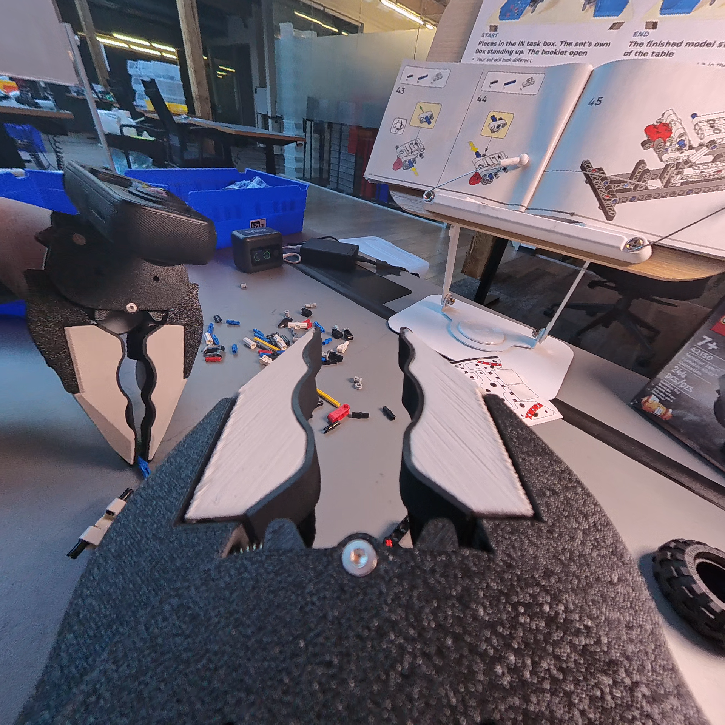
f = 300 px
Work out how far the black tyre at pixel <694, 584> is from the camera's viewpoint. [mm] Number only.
177

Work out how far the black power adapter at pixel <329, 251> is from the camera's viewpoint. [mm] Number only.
564

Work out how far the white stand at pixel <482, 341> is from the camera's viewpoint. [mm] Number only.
402

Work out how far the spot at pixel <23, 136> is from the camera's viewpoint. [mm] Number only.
2600

